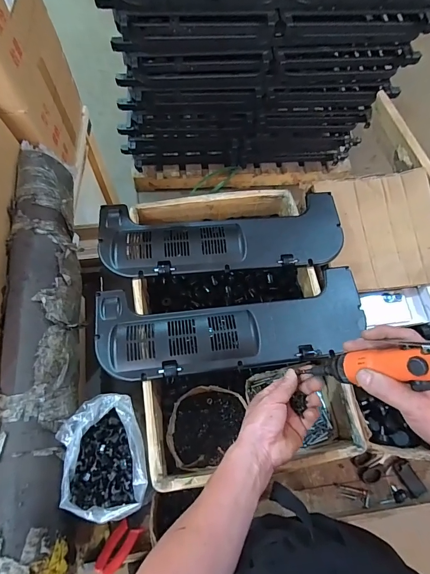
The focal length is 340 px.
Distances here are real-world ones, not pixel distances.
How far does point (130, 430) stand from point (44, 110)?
718 millimetres

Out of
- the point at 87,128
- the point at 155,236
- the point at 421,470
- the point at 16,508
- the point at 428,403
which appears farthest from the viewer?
the point at 87,128

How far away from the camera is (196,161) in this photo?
5.720 feet

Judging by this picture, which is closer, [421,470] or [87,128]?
[421,470]

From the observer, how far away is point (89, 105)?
2.07 meters

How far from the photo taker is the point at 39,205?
67.9 cm

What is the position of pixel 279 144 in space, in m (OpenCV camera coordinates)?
(0.316, -0.700, 1.675)

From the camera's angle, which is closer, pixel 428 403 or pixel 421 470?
pixel 428 403

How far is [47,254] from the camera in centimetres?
64.5

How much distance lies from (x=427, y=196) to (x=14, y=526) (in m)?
0.97

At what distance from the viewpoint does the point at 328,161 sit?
1715mm

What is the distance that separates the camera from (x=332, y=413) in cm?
64.7

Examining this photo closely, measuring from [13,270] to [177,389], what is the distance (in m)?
0.39

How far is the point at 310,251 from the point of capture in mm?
661

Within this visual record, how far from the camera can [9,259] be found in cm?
65.2

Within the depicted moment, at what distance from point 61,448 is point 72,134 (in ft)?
2.66

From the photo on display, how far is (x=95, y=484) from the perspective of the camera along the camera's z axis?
21.41 inches

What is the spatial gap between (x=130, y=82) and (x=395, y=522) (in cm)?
147.7

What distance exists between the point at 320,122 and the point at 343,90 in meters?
0.16

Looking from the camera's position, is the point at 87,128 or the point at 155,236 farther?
the point at 87,128

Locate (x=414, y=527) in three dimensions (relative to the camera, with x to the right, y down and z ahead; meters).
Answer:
(0.384, 0.463, 0.656)

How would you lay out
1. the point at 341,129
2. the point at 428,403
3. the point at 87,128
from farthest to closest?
the point at 341,129, the point at 87,128, the point at 428,403

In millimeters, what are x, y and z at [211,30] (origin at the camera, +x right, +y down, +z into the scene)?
(-10, -818, 1086)
